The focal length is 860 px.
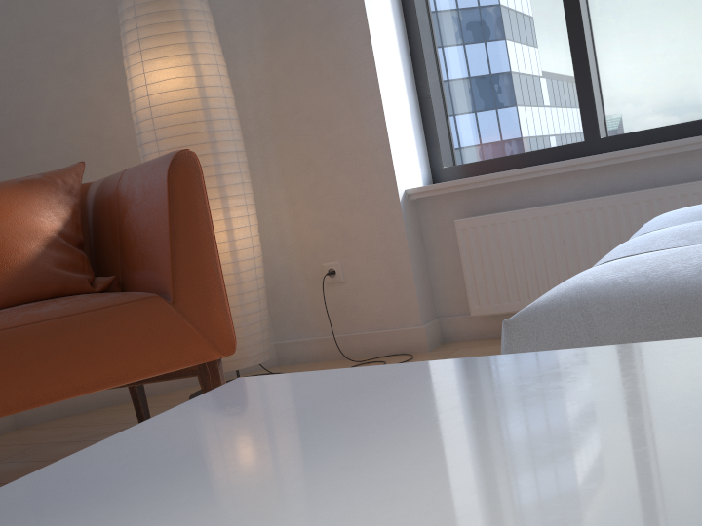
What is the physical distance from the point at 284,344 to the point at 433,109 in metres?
1.10

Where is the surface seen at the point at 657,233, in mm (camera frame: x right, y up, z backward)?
(561, 55, -1550)

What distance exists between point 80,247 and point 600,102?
1898 millimetres

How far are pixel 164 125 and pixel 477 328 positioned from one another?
133 cm

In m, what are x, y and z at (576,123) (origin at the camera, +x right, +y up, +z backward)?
(0.86, 0.53, -3.26)

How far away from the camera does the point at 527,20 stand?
329cm

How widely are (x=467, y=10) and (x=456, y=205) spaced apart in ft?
2.64

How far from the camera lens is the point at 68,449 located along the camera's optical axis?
106 inches

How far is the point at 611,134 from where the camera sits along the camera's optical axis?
3.21 m

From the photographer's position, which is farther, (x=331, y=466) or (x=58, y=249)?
(x=58, y=249)

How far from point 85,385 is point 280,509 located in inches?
68.2

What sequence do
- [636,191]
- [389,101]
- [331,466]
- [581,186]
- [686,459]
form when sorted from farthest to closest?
[389,101], [581,186], [636,191], [331,466], [686,459]

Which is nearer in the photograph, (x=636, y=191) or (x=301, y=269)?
(x=636, y=191)

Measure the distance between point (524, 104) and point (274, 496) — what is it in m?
3.07

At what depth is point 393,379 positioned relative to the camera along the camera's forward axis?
68cm

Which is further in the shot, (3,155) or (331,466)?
(3,155)

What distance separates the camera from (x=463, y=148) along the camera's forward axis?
11.4 feet

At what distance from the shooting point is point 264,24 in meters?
3.29

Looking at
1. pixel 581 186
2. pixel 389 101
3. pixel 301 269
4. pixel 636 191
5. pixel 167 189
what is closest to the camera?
pixel 167 189

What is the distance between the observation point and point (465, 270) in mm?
3101

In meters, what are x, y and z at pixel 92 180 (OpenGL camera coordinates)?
(-0.95, 0.30, -3.27)

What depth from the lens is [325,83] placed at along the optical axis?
10.5ft

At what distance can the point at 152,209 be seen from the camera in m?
2.23
